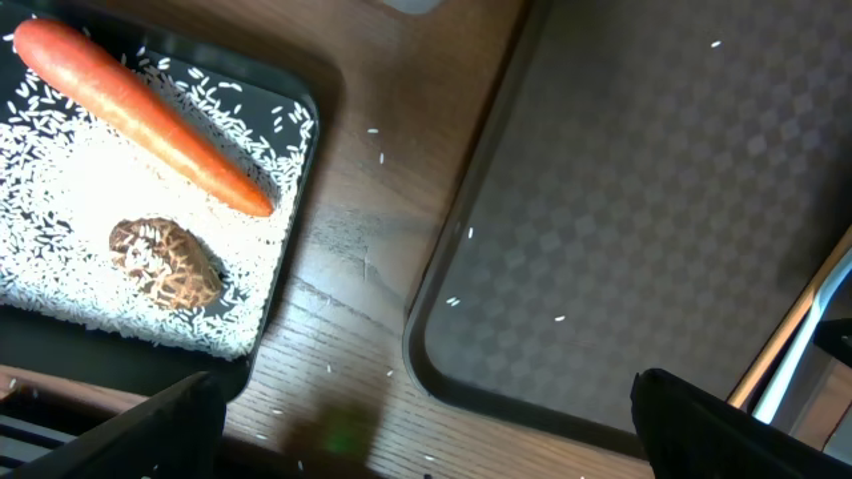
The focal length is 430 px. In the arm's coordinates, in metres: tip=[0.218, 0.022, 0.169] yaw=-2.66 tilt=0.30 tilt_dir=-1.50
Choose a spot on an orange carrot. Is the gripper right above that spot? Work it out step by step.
Orange carrot: pixel (75, 65)
Going straight down, the gripper lands at: (392, 242)
Gap right in the image ≈ -0.154 m
Gap up in the image ≈ 0.094 m
Image right, in the arm's axes = (cos(yaw), sin(yaw)) = (cos(-2.66), sin(-2.66)) = (-0.886, -0.463)
Image up, in the arm's axes = (-sin(yaw), cos(yaw)) = (0.463, -0.886)
Move = gap right × image right + gap up × image up = -0.154 × (-0.886, -0.463) + 0.094 × (0.463, -0.886) = (0.180, -0.012) m
Goal = tip + move = (0.218, 0.022) + (0.180, -0.012) = (0.398, 0.010) m
Length of the move = √(0.180² + (-0.012)²) = 0.180 m
Lined up (within 0.02 m)? 0.180 ≥ 0.02, so no
